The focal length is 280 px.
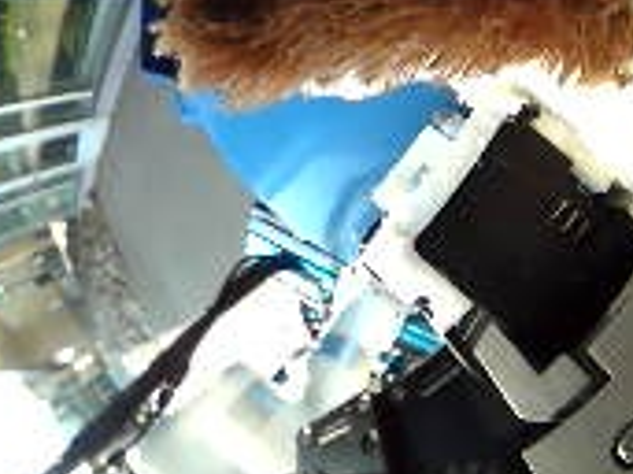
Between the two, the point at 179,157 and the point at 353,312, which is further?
the point at 179,157

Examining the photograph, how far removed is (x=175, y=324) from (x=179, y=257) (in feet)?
4.821

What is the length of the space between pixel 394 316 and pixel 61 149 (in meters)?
3.544

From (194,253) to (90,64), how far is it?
1.829 m

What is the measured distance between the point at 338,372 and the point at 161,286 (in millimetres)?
3374

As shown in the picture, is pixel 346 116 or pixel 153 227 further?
pixel 153 227

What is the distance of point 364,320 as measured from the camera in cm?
46.0

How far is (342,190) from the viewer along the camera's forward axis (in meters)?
0.405

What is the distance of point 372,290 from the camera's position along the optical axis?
509 mm

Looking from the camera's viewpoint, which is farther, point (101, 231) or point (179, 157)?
point (101, 231)

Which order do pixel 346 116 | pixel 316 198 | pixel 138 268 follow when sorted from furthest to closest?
pixel 138 268, pixel 316 198, pixel 346 116

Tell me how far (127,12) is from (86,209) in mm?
3579

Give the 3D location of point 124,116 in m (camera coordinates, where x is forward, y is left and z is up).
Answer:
(2.057, 1.763, 0.995)

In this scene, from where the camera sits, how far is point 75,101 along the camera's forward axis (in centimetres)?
188.9

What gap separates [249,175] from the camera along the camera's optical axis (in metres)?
0.487

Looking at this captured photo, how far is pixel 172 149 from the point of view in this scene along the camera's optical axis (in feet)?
6.073

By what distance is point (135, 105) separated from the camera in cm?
188.3

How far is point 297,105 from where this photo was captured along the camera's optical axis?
14.51 inches

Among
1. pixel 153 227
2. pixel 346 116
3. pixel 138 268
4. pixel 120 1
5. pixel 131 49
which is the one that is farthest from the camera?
pixel 138 268

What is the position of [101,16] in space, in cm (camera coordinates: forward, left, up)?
(118.7, 148.9, 139.2)

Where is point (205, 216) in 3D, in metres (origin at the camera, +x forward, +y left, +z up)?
(1.975, 0.801, 0.121)

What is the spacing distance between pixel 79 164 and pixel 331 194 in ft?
11.817

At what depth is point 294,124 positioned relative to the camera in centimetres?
38.8
